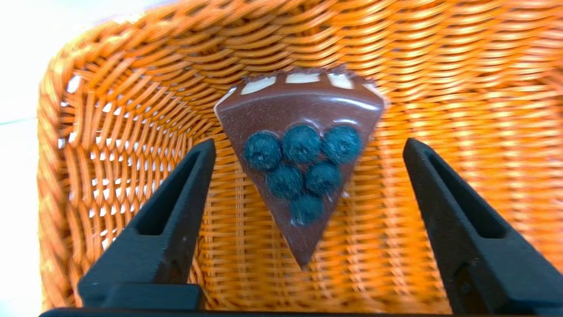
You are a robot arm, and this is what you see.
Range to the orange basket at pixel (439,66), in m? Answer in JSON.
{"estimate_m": 0.150}

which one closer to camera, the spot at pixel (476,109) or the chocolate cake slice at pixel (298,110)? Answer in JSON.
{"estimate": "chocolate cake slice at pixel (298,110)"}

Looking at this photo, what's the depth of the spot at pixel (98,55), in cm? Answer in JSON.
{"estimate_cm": 12.9}

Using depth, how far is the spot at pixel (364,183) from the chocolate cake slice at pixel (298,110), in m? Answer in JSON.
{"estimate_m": 0.081}

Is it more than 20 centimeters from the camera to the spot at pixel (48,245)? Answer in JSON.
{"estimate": false}

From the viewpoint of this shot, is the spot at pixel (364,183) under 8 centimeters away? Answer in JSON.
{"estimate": false}

